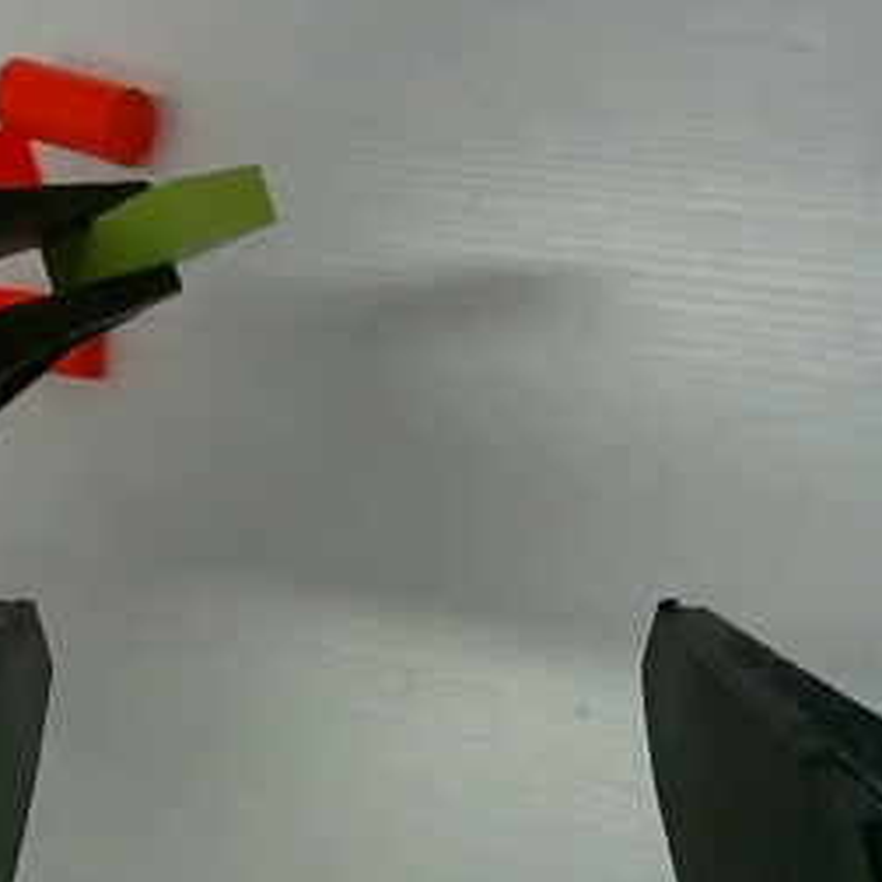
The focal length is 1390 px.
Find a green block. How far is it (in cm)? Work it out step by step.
Pixel: (183, 218)
Edge pixels: (46, 265), (269, 191)
Size in pixels = √((269 − 46)² + (265 − 191)²) = 235 px
Physical size ≈ 5.0 cm
Distance = focal length × physical size / size in pixels = 1390 × 5.0 / 235 = 29.6 cm
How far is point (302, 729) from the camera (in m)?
0.411
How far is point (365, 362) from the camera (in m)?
0.397
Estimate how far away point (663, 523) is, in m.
0.355
